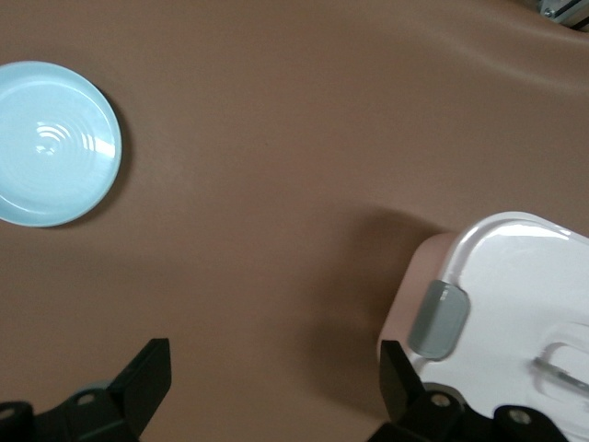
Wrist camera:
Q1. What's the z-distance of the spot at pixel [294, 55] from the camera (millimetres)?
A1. 440

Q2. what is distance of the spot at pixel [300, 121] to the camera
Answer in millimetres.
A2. 442

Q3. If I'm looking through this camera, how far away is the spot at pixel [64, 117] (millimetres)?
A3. 412

